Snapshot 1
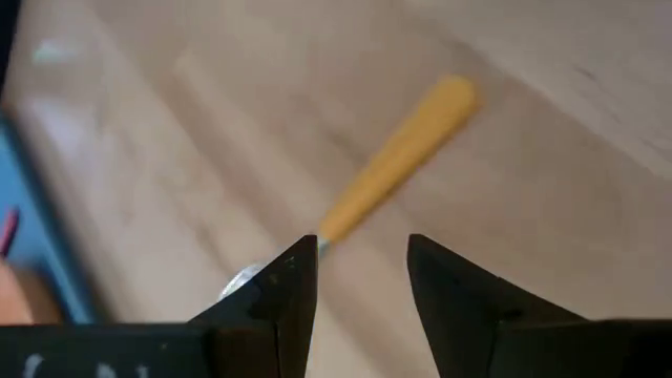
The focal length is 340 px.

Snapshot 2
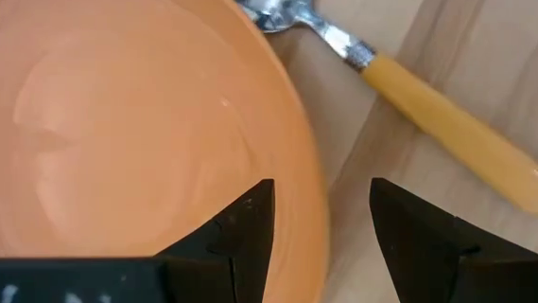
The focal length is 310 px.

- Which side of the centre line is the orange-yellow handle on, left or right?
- Right
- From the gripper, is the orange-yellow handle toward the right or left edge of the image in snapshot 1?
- Right
